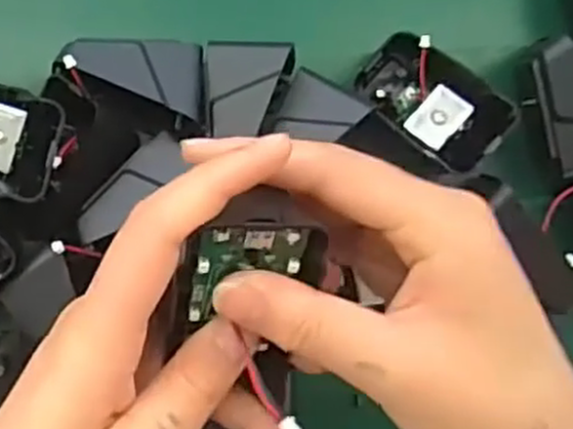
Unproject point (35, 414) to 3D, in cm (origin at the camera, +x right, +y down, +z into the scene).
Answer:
(-7.2, 5.7, 22.1)

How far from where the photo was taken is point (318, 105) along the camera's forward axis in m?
0.355

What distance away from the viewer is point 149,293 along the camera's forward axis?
221 millimetres

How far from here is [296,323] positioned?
232mm

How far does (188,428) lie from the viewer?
234 millimetres

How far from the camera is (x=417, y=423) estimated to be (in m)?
0.248

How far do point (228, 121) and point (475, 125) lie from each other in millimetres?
120

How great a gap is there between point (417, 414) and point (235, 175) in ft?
0.300

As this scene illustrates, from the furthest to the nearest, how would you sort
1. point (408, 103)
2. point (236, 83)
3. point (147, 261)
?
point (408, 103) → point (236, 83) → point (147, 261)

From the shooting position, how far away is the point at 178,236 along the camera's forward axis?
21.7 centimetres

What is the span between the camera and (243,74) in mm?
344

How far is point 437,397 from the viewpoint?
0.244 meters

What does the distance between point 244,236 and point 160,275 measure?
26mm

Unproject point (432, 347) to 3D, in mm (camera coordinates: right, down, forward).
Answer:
(42, 38, 242)

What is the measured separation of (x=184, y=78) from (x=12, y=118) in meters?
0.077

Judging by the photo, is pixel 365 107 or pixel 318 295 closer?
pixel 318 295

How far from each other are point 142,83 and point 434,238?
15.3cm

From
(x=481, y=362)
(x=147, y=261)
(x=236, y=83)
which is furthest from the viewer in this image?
(x=236, y=83)

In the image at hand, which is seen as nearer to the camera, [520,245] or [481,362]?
[481,362]

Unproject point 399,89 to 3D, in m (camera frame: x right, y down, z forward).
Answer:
(0.054, -0.062, 0.389)

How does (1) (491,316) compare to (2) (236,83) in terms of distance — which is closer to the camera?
(1) (491,316)

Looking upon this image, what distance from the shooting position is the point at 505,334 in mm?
242
